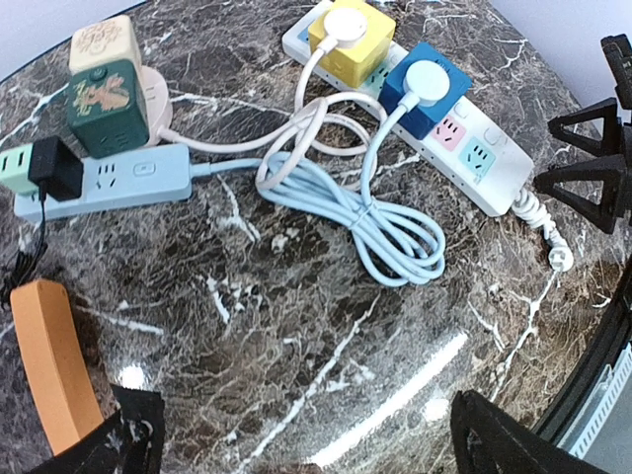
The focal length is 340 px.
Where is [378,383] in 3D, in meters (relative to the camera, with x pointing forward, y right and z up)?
(0.270, 0.061, -0.125)

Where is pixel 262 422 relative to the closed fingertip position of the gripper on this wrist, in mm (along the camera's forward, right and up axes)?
(153, -39, -94)

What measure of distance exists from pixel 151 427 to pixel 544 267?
16.37 inches

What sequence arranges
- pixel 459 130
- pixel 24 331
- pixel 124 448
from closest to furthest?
pixel 124 448 → pixel 24 331 → pixel 459 130

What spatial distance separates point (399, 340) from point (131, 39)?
0.349 m

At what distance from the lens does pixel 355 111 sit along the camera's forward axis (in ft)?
1.115

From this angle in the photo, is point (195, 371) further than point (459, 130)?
No

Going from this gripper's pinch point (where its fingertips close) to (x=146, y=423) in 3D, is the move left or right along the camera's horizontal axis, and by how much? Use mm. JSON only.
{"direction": "left", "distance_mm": 46}

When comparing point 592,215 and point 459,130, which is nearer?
point 592,215

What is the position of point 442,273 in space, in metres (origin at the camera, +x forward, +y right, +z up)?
(0.308, 0.130, -0.033)

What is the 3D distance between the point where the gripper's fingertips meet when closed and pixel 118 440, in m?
0.057

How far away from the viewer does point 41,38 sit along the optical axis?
0.963ft

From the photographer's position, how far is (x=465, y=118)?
0.311 m

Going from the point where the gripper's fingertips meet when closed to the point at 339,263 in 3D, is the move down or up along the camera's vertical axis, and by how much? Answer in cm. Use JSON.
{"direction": "up", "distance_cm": 3.3}

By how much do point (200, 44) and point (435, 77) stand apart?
0.261 m

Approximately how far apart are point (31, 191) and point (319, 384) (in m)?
0.295

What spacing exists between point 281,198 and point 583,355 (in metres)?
0.417

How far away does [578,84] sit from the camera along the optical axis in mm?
473

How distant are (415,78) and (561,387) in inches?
14.93

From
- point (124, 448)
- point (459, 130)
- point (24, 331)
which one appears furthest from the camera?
point (459, 130)

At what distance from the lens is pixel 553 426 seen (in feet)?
0.931

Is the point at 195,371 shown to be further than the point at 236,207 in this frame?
No

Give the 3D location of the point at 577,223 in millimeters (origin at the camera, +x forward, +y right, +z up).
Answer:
(367, 374, 21)

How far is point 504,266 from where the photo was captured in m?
0.324

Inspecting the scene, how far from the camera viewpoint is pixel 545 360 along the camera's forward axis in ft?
0.998

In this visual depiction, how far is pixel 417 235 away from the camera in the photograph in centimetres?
28.9

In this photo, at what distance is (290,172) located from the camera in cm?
26.4
